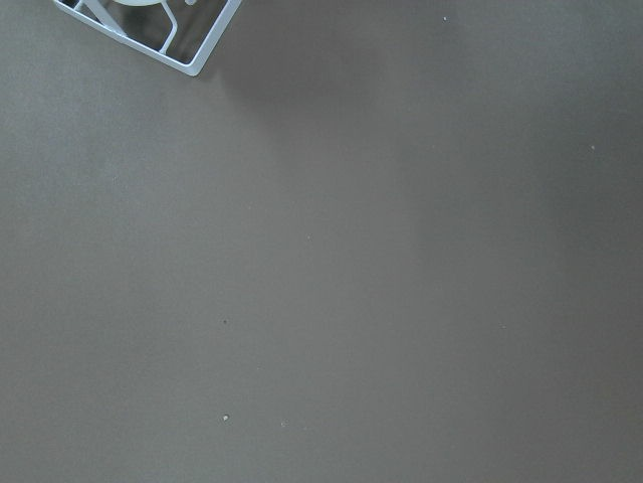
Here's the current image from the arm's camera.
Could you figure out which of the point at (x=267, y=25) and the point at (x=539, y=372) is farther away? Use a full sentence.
Checking the point at (x=267, y=25) against the point at (x=539, y=372), the farther from the camera turns out to be the point at (x=267, y=25).
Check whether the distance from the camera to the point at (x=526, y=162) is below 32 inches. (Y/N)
Y
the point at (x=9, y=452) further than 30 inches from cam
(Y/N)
N
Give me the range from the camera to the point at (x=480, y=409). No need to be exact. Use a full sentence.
The distance between the lens and the point at (x=480, y=409) is 12 inches.
